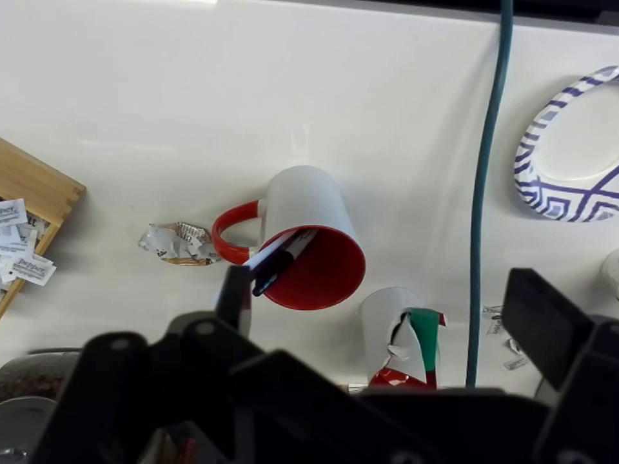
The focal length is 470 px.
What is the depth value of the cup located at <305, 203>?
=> That's 384 mm.
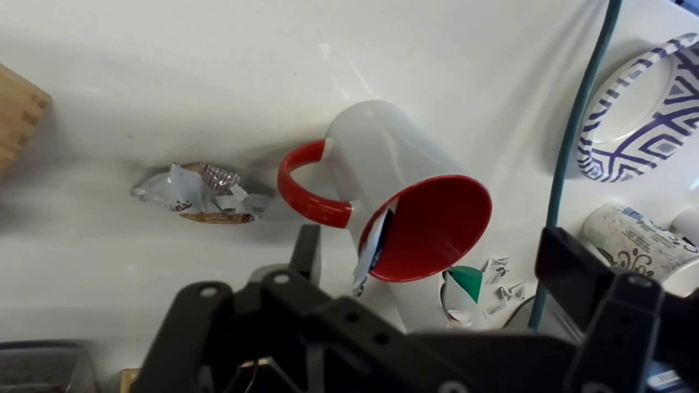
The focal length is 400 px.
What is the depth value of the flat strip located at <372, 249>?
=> That's 211 mm.
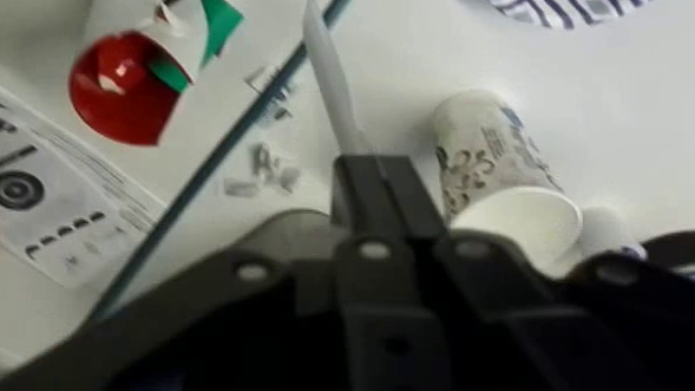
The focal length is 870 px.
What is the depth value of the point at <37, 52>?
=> That's 567 mm.
